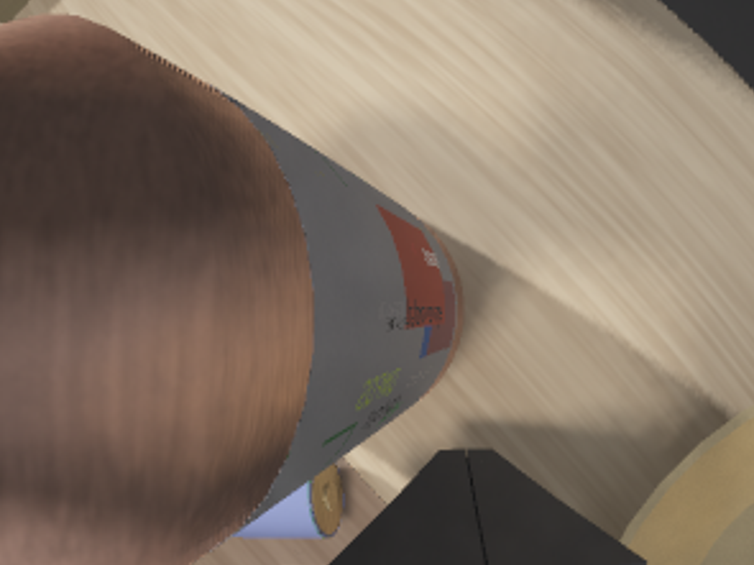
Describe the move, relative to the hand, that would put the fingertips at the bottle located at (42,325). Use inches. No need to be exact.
1 left, 3 up and 4 back
